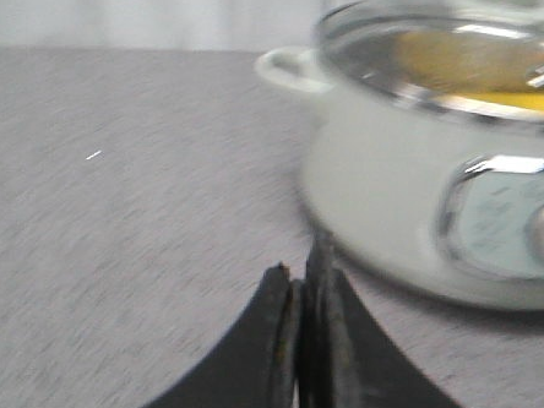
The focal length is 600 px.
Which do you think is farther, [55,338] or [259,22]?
[259,22]

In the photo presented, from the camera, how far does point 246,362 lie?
8.4 centimetres

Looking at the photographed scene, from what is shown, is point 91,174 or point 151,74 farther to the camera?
point 151,74

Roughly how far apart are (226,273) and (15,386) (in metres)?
0.132

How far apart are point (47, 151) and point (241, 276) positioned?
0.232m

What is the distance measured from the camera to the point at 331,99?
347 millimetres

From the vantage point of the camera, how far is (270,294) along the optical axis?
4.40 inches

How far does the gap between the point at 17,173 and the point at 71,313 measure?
0.578ft

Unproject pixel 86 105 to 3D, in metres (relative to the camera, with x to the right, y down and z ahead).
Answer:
(-0.181, -0.096, 0.599)

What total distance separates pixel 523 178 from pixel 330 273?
0.690 feet

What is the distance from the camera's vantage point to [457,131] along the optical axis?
29.4 cm

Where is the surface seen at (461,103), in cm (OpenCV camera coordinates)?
(9.4, -5.0, 29.3)

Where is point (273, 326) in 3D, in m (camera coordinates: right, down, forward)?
(0.000, 0.019, 0.097)

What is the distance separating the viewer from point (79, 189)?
0.470 meters

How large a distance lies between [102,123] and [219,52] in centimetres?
23.6

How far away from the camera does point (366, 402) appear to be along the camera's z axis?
7.1cm

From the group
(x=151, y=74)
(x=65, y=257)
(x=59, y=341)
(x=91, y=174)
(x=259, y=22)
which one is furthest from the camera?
(x=259, y=22)

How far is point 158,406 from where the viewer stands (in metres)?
0.071

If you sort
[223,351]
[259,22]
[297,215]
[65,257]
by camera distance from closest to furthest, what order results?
[223,351] → [65,257] → [297,215] → [259,22]

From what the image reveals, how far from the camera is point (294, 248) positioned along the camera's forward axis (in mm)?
416

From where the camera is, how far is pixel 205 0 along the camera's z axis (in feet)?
2.367

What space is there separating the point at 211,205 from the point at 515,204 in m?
0.233

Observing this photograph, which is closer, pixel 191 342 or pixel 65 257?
pixel 191 342
